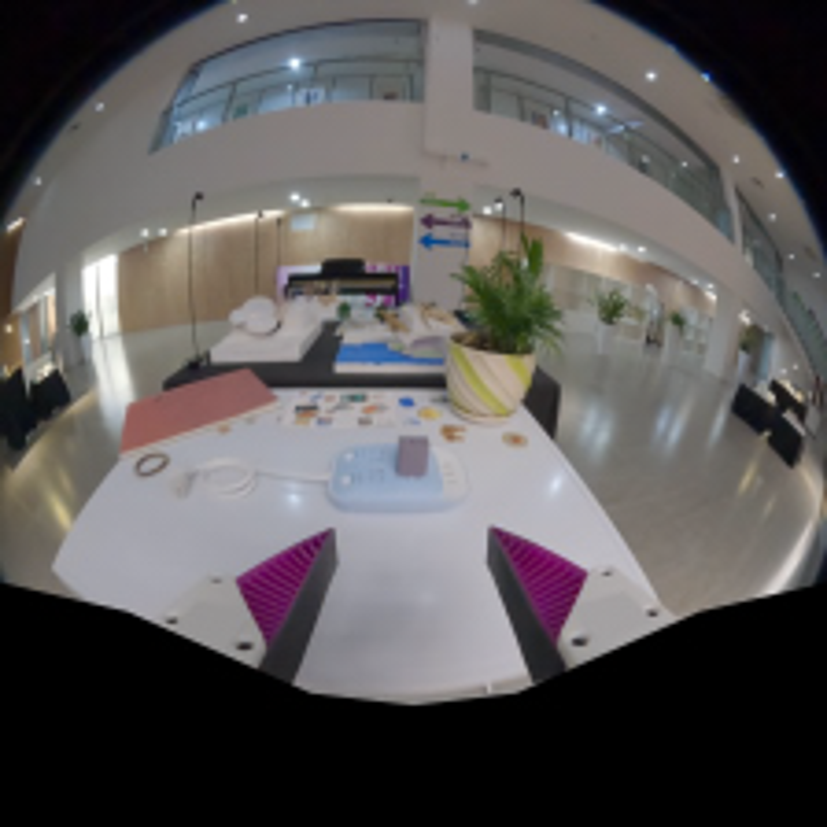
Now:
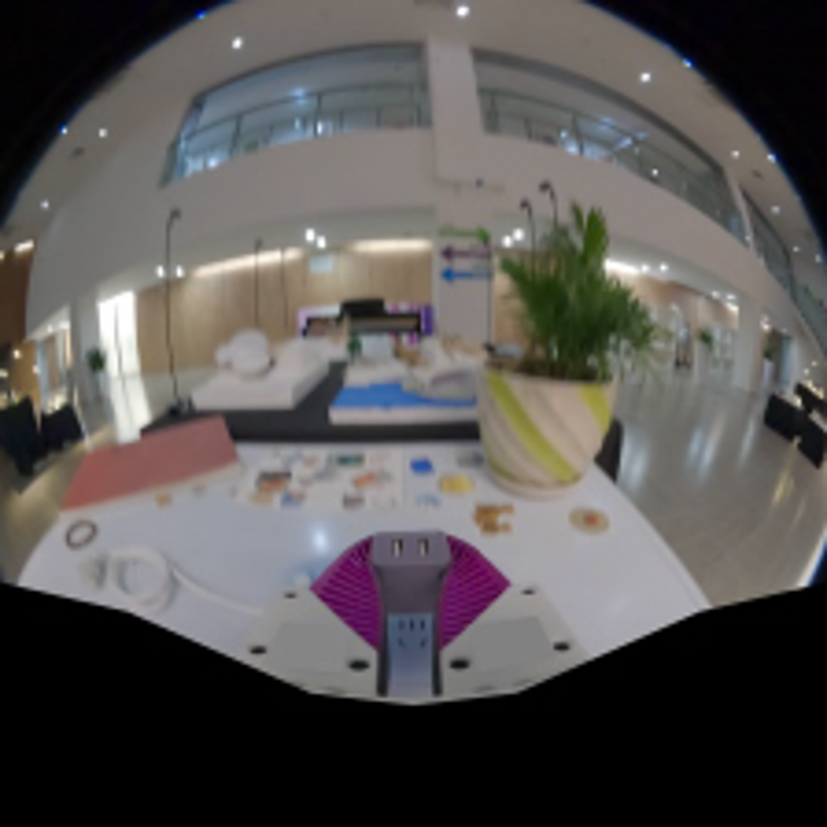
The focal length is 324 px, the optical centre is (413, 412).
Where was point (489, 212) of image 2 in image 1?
[471, 185]
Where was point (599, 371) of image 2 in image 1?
[521, 348]
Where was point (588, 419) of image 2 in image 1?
[513, 376]
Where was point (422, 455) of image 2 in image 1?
[406, 396]
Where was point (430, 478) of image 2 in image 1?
[412, 409]
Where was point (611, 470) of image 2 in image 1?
[550, 421]
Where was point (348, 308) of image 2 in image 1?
[331, 268]
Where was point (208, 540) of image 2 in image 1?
[272, 448]
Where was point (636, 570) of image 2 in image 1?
[542, 469]
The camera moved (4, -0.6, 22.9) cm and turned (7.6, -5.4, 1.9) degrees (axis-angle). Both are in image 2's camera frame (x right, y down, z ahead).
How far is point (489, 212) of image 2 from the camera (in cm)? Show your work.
Same point in image 1: (471, 185)
Lens distortion: too large to triangulate
Estimated depth ≈ 301.0 cm
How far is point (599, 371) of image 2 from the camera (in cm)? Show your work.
Same point in image 1: (521, 348)
Lens distortion: too large to triangulate
Estimated depth ≈ 30.5 cm
